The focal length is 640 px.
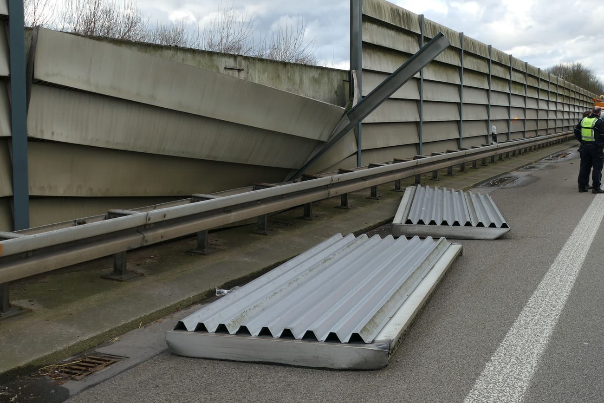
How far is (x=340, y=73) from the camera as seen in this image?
10.9 m

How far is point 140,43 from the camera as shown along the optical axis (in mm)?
6921

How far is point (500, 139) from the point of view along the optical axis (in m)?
21.1

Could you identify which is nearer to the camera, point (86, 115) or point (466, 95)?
point (86, 115)

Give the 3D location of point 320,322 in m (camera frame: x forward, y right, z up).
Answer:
(4.33, 0.12, -0.81)

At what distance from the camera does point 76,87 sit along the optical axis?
5.68 m

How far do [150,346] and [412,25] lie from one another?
1029 cm

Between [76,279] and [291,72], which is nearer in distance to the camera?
[76,279]

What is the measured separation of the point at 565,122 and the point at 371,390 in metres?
35.0

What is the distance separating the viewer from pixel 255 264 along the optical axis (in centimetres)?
655

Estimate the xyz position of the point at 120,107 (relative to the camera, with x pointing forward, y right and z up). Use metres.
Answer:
(6.17, -1.73, 0.90)

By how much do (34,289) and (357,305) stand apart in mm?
2693

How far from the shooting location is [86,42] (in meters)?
5.65

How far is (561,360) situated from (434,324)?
3.41 feet

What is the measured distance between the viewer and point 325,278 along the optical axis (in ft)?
17.7

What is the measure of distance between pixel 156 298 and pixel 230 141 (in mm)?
2657

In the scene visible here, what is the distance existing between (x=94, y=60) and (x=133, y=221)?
1.52 meters

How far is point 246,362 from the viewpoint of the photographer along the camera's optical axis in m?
4.17

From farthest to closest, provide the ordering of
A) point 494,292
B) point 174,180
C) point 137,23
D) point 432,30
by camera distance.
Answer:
point 432,30, point 137,23, point 174,180, point 494,292

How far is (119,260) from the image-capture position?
19.0 feet

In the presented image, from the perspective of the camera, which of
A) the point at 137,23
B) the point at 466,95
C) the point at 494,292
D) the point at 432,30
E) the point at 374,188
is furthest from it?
the point at 466,95

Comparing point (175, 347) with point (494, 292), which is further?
point (494, 292)

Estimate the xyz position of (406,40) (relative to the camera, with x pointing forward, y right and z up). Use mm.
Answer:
(12754, 2133, 3296)
